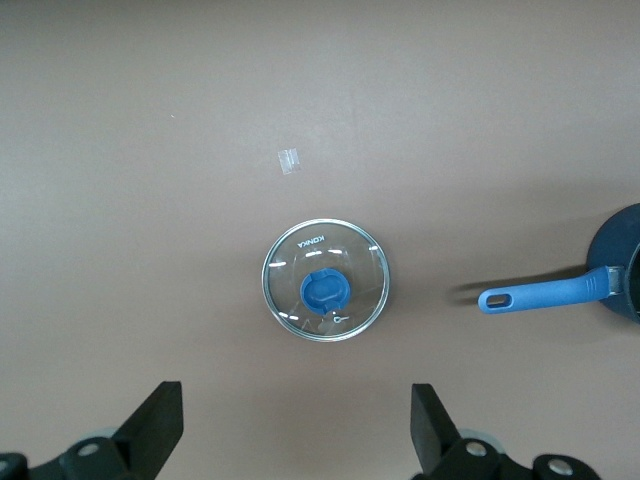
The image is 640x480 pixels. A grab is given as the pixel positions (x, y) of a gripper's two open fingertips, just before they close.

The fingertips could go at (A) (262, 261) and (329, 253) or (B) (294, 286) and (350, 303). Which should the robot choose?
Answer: B

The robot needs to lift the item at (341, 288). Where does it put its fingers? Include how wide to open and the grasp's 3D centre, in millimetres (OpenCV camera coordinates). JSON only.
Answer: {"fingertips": [[295, 283], [356, 287]], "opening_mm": 80, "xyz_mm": [4, 53, 503]}

